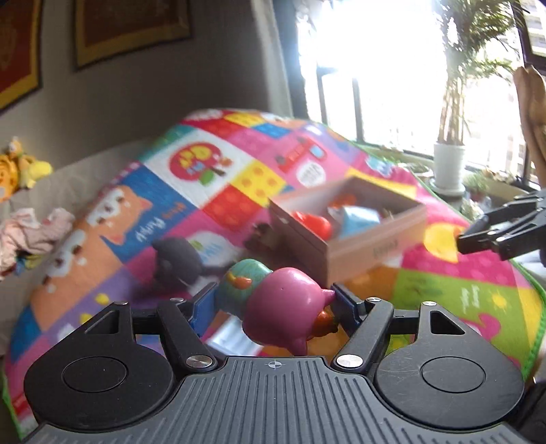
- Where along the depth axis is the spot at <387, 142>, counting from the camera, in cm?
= 259
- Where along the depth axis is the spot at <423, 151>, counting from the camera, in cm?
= 220
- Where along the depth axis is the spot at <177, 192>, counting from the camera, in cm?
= 53
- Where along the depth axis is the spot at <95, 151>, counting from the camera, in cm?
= 104
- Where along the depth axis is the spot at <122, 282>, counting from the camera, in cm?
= 36
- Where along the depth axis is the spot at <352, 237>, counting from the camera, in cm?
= 31
